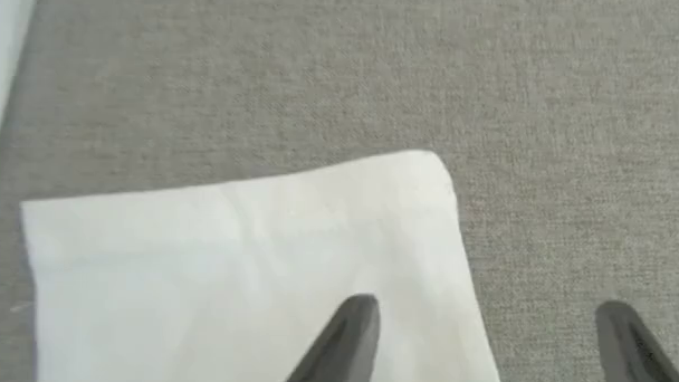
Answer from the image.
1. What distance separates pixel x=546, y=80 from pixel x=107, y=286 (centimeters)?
The distance is about 12.7 cm.
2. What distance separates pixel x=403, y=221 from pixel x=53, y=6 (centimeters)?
The distance is about 11.7 cm.
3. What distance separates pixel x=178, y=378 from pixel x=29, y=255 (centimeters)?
The distance is about 4.8 cm.
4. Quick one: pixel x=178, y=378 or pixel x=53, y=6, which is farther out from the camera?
Pixel x=53, y=6, I'd say.
